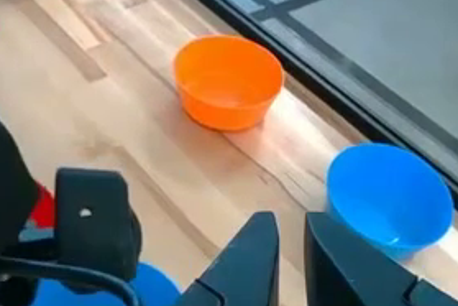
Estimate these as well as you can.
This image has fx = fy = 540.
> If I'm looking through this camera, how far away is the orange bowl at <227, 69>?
61.6 centimetres
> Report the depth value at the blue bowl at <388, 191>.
53.2 centimetres
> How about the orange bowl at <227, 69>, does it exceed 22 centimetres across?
nope
